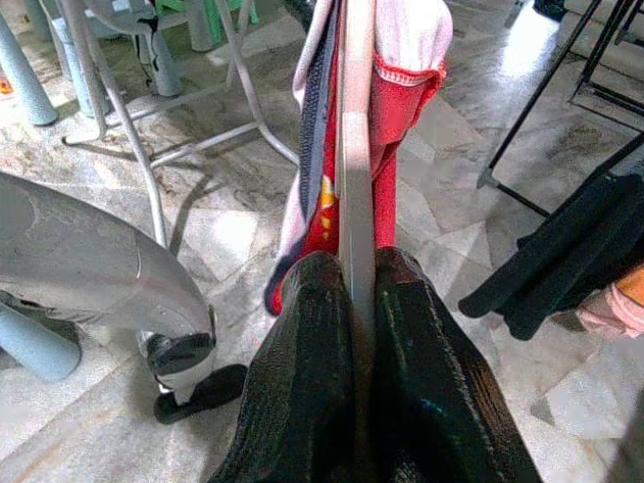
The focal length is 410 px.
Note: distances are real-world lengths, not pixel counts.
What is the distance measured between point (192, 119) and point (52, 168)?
0.409 metres

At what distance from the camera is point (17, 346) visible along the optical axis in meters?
0.738

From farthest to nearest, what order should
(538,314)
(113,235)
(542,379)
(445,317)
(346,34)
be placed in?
(542,379)
(538,314)
(113,235)
(346,34)
(445,317)

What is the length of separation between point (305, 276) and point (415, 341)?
0.024 m

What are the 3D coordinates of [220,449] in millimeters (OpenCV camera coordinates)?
(-180, 371, 728)

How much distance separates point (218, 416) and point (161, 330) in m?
0.388

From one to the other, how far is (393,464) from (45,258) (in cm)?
31.5

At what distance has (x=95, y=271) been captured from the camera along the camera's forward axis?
0.334 meters

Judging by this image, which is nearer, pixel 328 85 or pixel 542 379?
pixel 328 85

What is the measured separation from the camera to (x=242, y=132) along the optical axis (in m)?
1.055

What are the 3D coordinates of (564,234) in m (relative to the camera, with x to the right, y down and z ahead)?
(0.333, -0.010, 0.559)

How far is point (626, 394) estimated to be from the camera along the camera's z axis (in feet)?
2.740

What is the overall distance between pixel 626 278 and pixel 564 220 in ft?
0.384

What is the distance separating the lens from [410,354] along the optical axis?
61 millimetres

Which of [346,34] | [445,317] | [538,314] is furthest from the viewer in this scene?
[538,314]

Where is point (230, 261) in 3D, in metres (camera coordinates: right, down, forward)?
(-0.216, 0.048, 0.961)

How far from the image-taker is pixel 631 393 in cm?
83.7

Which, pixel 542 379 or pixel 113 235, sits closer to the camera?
pixel 113 235

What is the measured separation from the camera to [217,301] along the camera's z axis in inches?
35.42

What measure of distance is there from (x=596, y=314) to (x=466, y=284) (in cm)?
34.2

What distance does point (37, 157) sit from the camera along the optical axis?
45.27 inches

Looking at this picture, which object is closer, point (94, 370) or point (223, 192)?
point (94, 370)

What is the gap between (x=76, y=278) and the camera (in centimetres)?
32.0
